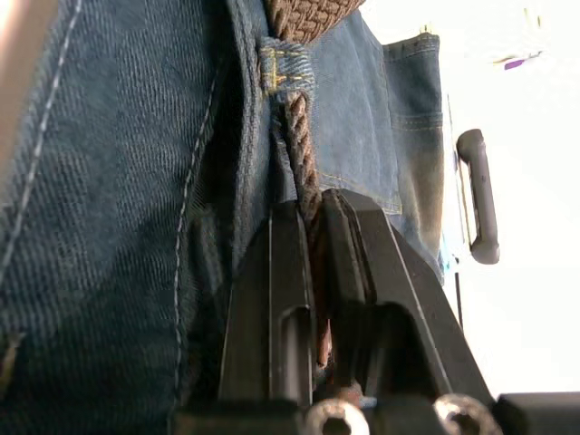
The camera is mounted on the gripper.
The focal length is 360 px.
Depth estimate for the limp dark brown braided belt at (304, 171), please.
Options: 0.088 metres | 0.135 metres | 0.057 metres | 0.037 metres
0.088 metres
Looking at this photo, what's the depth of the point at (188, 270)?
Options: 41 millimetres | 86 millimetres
86 millimetres
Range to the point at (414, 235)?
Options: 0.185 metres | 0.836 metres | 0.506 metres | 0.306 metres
0.306 metres
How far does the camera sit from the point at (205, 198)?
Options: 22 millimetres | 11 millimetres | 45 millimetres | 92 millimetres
92 millimetres
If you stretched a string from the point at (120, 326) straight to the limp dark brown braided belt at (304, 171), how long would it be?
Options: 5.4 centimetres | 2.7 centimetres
5.4 centimetres
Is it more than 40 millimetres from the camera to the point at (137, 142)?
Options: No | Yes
Yes
